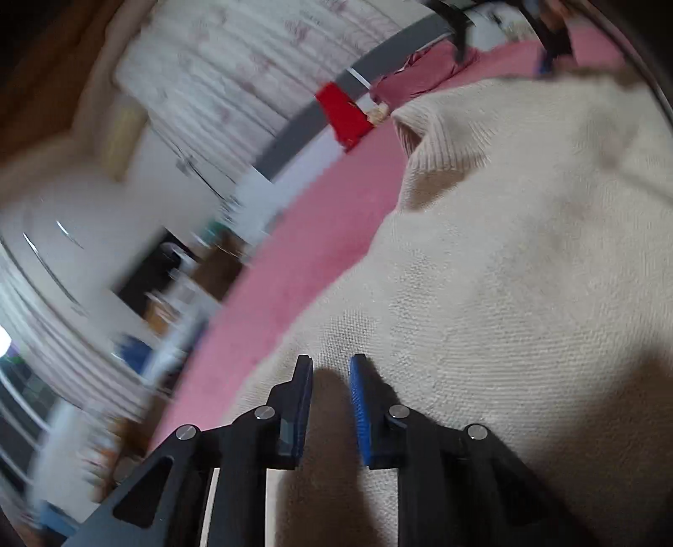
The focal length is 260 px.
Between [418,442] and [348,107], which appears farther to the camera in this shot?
[348,107]

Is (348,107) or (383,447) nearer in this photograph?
(383,447)

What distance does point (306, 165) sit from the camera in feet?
5.429

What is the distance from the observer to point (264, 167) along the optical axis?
171.8 centimetres

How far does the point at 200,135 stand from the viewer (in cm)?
163.4

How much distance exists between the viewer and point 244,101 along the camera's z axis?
1.423 m

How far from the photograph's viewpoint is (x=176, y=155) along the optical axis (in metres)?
1.770

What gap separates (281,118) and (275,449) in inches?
76.16

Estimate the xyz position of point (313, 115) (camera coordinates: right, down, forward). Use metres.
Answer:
(-0.118, -1.203, 1.435)

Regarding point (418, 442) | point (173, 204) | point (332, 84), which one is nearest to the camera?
point (418, 442)

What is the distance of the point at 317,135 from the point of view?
1.513 metres

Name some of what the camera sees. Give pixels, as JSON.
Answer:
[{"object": "cream knitted sweater", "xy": [504, 261]}]

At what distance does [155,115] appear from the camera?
1511 millimetres

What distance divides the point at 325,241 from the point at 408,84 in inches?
56.19

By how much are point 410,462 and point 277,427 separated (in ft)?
0.152

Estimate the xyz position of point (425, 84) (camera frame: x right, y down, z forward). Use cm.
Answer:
(50.9, -113.8, 98.7)

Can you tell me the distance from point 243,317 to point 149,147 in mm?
2553

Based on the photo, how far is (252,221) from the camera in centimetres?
201.7
